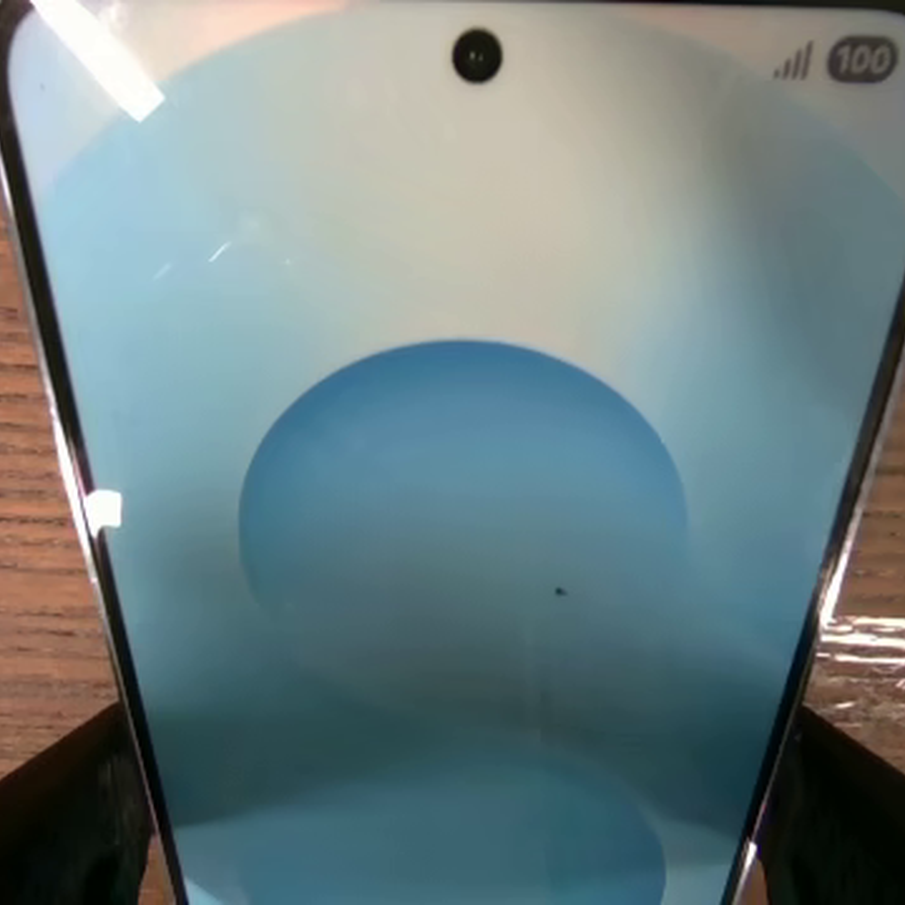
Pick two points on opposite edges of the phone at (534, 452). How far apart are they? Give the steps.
Actual size ≈ 7.0 cm
Endpoints: (61, 452), (871, 452)
Size in the image = 871 − 61 = 810 px
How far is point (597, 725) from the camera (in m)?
0.082
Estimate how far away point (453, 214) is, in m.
0.060
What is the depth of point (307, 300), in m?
0.063
